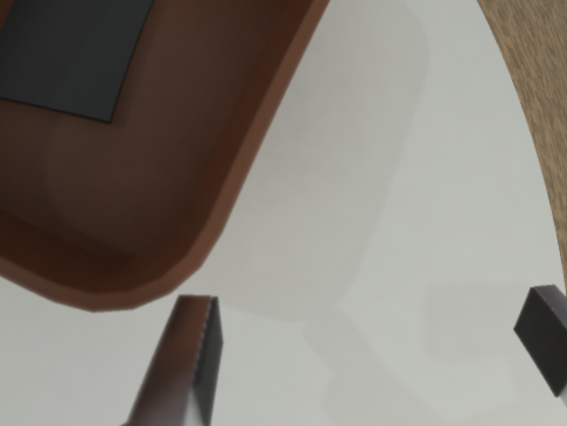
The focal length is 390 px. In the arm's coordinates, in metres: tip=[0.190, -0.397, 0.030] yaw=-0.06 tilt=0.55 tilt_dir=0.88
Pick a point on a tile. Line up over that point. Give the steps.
Tile: pixel (67, 43)
Going straight down, the gripper lands at: (289, 277)
Gap right in the picture ~ -0.093 m
Gap up in the picture ~ 0.091 m
Picture right, in the arm's axes = (cos(yaw), sin(yaw)) = (cos(-0.06), sin(-0.06)) = (0.998, -0.060)
Picture up, in the arm's axes = (-sin(yaw), cos(yaw)) = (0.060, 0.998)
Move = gap right * picture right + gap up * picture up = -0.093 * (0.998, -0.060) + 0.091 * (0.060, 0.998) = (-0.087, 0.096) m
Target = tip + move = (0.190, -0.397) + (-0.087, 0.096) = (0.103, -0.301) m
Length of the move = sqrt((-0.087)**2 + 0.096**2) = 0.130 m
Lined up to begin with (within 0.02 m)? 0.130 >= 0.02, so no
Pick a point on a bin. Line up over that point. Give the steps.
Bin: pixel (161, 133)
Going straight down, the gripper lands at: (289, 277)
Gap right in the picture ~ -0.053 m
Gap up in the picture ~ 0.057 m
Picture right, in the arm's axes = (cos(yaw), sin(yaw)) = (cos(-0.06), sin(-0.06)) = (0.998, -0.060)
Picture up, in the arm's axes = (-sin(yaw), cos(yaw)) = (0.060, 0.998)
Move = gap right * picture right + gap up * picture up = -0.053 * (0.998, -0.060) + 0.057 * (0.060, 0.998) = (-0.049, 0.060) m
Target = tip + move = (0.190, -0.397) + (-0.049, 0.060) = (0.141, -0.337) m
Length of the move = sqrt((-0.049)**2 + 0.060**2) = 0.077 m
Lined up to begin with (within 0.02 m)? 0.077 >= 0.02, so no
